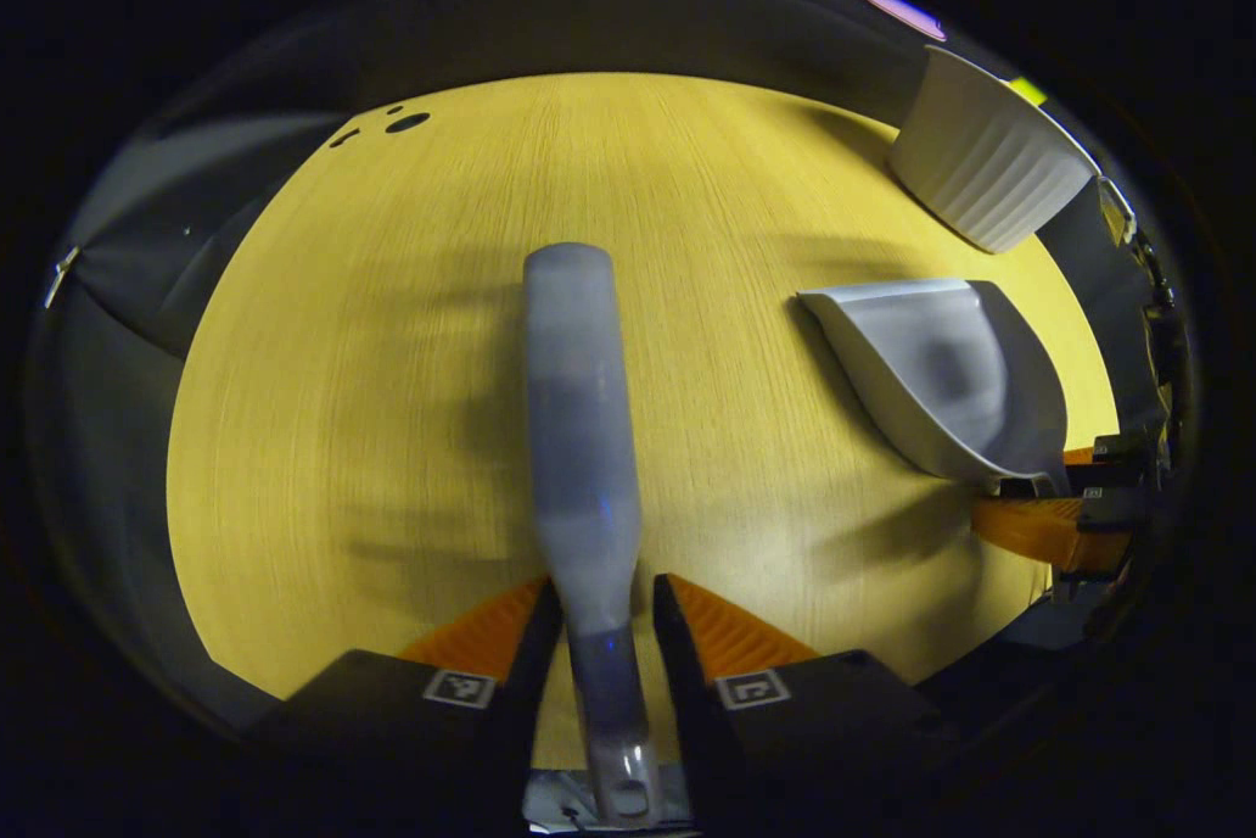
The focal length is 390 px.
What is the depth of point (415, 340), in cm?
18.6
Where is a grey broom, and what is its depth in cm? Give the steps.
Position in the image: (579, 424)
Edge pixels: (538, 538), (640, 531)
Apparent size = √((640 − 538)² + (538 − 531)²) = 102 px
Physical size ≈ 3.2 cm
Depth = focal length × physical size ÷ apparent size = 390 × 3.2 ÷ 102 = 12.2 cm
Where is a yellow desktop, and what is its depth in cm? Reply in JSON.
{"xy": [379, 387], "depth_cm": 17.8}
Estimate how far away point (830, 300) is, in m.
0.178
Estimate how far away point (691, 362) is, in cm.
18.7
